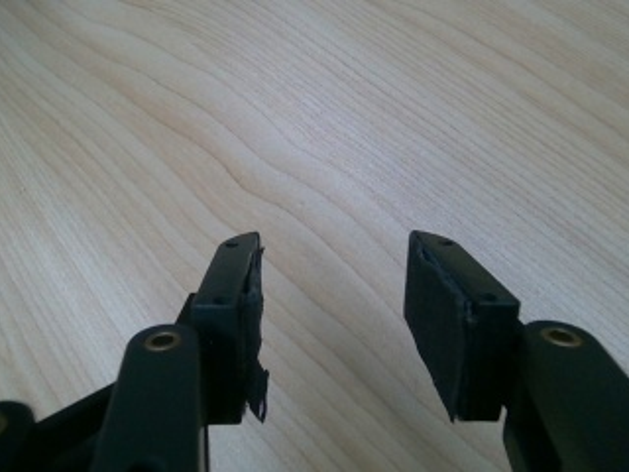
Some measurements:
I'm trying to tell which is farther from the camera, point x=93, y=130 or point x=244, y=329. Reply in plain English.
Point x=93, y=130.
Depth check: is point x=423, y=313 in front of point x=321, y=236 from the camera's point of view? Answer yes or no.
Yes.
Is the camera closer to point x=580, y=205 than to point x=305, y=61? Answer yes or no.
Yes.
At what distance from the camera does point x=407, y=337 appear? Round it. Reply in plain English.
It's about 15 cm away.
distance from point x=93, y=130 to point x=244, y=329? Round it. Reply in plain English.
Just about 15 cm.
